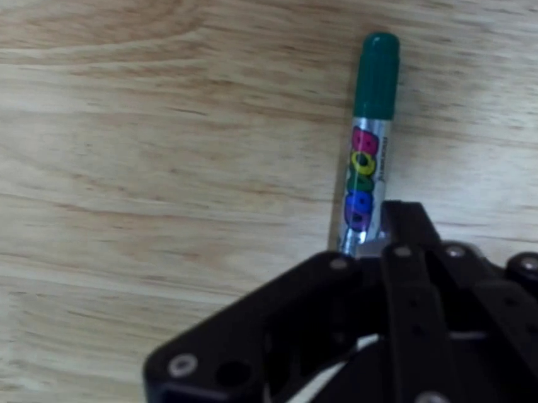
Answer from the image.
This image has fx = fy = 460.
Prompt: If this photo were printed on thin paper and viewed from the printed side, on which side would the rounded green cap at (x=377, y=80) be: right or left?
A: right B: left
Response: A

Prompt: With columns numbered from the left edge, is the column shift that would bring the rounded green cap at (x=377, y=80) to the centre negative or positive?
A: negative B: positive
Response: A

